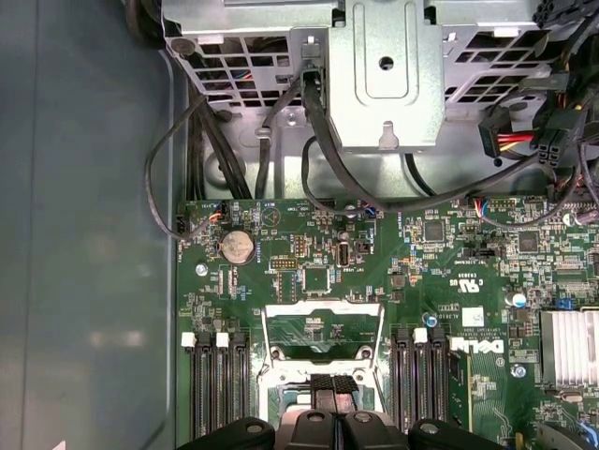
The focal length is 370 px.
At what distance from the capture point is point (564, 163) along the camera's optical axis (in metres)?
0.232

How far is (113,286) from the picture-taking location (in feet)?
0.547

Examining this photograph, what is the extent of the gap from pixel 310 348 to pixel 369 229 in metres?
0.082

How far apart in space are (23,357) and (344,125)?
0.457 ft

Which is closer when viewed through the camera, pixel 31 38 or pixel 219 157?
pixel 31 38

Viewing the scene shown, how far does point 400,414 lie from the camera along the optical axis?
0.222m

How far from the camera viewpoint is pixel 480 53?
0.181 meters

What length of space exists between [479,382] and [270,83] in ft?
0.715

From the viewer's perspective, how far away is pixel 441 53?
155 mm

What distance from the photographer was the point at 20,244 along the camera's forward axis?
0.112 metres

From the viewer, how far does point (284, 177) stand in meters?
0.251

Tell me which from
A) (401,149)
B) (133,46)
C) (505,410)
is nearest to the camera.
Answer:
(401,149)

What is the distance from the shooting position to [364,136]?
15.4cm

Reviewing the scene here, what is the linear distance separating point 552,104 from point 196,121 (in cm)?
20.3

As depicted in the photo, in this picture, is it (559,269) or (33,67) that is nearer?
(33,67)

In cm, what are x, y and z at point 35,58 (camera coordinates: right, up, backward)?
(-8.7, 5.7, -12.1)

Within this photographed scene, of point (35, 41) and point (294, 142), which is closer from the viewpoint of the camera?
point (35, 41)

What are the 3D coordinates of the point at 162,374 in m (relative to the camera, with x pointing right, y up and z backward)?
(-0.080, -0.085, -0.218)

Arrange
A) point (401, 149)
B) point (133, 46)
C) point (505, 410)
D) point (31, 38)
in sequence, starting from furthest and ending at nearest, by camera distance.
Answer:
point (505, 410), point (133, 46), point (401, 149), point (31, 38)

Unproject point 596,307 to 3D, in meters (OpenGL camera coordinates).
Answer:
(0.178, -0.046, -0.218)

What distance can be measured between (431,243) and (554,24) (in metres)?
0.124

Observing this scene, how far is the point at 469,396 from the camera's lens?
0.192 meters

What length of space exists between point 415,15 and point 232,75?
9.7cm
